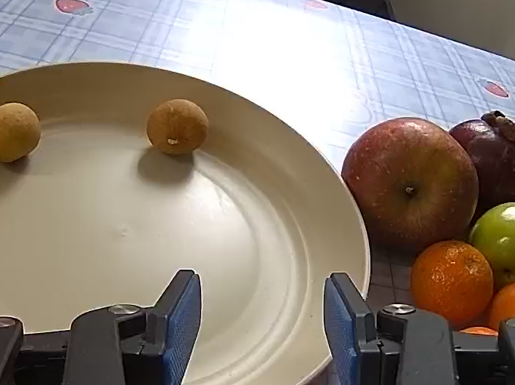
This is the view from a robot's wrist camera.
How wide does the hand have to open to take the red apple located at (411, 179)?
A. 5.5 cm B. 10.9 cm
A
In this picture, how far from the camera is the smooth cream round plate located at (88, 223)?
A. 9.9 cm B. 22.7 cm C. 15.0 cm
B
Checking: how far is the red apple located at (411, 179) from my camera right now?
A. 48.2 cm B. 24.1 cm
B
